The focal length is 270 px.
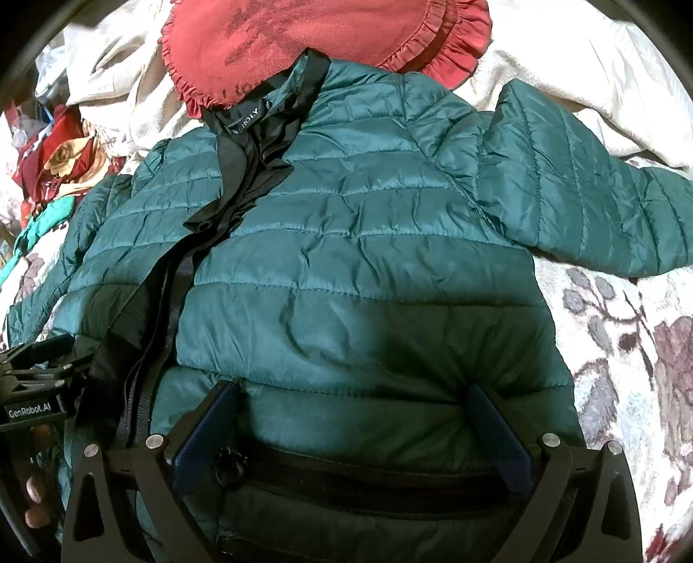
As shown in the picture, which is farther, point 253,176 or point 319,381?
point 253,176

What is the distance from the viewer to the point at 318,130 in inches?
8.69

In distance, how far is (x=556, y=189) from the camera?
131 mm

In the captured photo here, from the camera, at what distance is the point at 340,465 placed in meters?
0.079

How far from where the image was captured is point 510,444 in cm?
6.4

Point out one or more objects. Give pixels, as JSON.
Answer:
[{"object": "floral bedspread", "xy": [628, 347]}]

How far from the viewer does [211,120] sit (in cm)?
25.3

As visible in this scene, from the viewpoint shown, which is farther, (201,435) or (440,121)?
(440,121)

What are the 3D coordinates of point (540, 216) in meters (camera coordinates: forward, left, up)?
(0.136, -0.128, 0.059)

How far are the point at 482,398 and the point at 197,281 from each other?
0.156 metres

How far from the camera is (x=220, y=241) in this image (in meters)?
0.166

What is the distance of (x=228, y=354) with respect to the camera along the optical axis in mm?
108

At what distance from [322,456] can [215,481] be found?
0.043 metres

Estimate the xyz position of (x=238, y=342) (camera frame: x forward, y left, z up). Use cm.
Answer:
(11.1, 4.9, -1.6)

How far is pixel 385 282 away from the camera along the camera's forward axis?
0.419ft

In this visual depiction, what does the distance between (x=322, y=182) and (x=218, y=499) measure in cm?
21.5

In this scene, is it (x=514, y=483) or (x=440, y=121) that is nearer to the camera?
(x=514, y=483)
